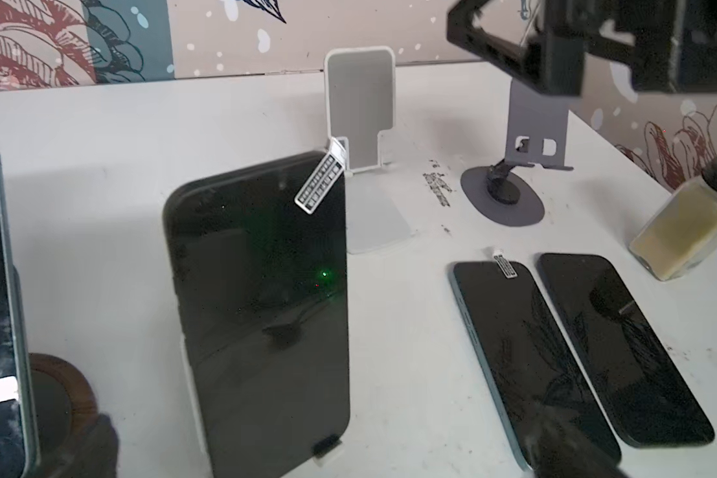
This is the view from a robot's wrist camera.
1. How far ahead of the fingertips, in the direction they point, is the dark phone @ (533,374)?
15.4 centimetres
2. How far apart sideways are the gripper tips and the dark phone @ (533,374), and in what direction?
right: 15.1 centimetres
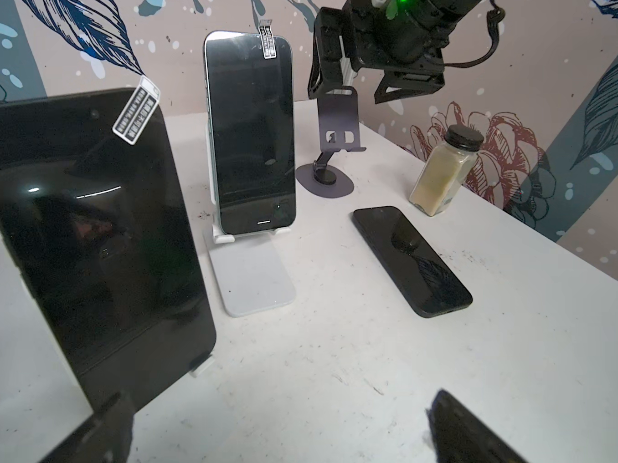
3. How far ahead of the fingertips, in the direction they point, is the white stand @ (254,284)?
17.1 centimetres
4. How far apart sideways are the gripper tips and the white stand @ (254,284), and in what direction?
left: 1.9 centimetres
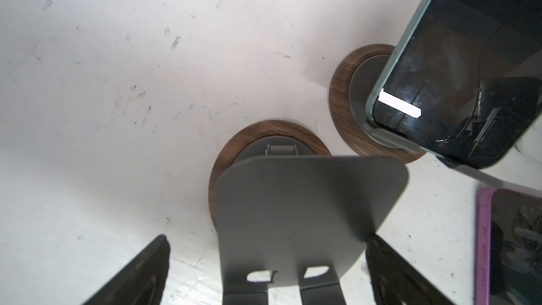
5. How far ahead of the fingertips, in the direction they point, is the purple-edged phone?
2.7 centimetres
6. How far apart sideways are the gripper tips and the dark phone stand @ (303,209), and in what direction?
right: 1.4 centimetres
